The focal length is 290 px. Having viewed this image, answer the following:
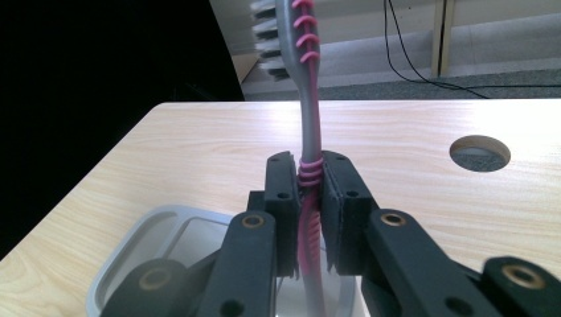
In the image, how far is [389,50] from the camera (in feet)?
4.905

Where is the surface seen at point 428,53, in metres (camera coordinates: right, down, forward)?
(0.736, -0.521, 1.421)

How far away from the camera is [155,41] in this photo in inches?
48.96

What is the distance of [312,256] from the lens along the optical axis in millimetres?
102

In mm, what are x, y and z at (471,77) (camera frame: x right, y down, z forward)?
(889, -376, 1325)

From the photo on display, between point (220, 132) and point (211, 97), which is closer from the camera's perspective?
point (220, 132)

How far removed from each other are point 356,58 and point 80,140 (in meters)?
1.436

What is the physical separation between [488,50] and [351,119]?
4.823ft

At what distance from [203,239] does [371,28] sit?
137.6 centimetres

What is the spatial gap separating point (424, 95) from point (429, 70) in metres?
0.186

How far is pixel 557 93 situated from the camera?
112.0 centimetres

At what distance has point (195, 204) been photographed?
35.9cm

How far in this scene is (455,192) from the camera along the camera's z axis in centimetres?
26.2

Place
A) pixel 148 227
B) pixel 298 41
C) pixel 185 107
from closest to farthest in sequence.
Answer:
pixel 298 41 → pixel 148 227 → pixel 185 107

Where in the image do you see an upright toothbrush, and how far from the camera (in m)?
[308, 164], 0.094 m

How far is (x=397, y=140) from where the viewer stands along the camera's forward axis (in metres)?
0.326

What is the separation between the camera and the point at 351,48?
1751 mm

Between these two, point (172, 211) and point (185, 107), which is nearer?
point (172, 211)
